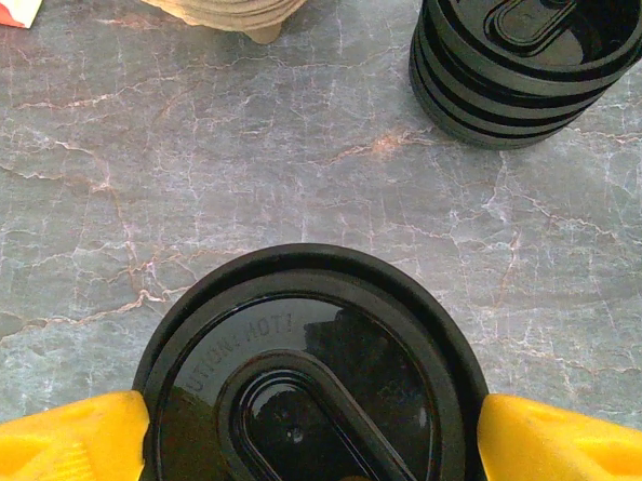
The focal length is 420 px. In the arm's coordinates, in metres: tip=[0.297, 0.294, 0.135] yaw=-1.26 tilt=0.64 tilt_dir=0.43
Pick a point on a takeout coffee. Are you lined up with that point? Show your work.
Takeout coffee: at (308, 416)
Where the gripper would land, going straight down: (314, 414)
Gap right in the picture ~ -0.001 m
Gap up in the picture ~ -0.001 m
Picture right, in the arm's axes = (cos(yaw), sin(yaw)) = (cos(-1.26), sin(-1.26)) = (0.306, -0.952)
Picture up, in the arm's axes = (-sin(yaw), cos(yaw)) = (0.952, 0.306)
Move = gap right * picture right + gap up * picture up = -0.001 * (0.306, -0.952) + (-0.001) * (0.952, 0.306) = (-0.001, 0.001) m
New position = tip + move = (0.297, 0.294) + (-0.001, 0.001) = (0.296, 0.295) m
Length of the move = sqrt((-0.001)**2 + 0.001**2) = 0.001 m
Lined up (within 0.02 m)? 0.001 < 0.02, so yes
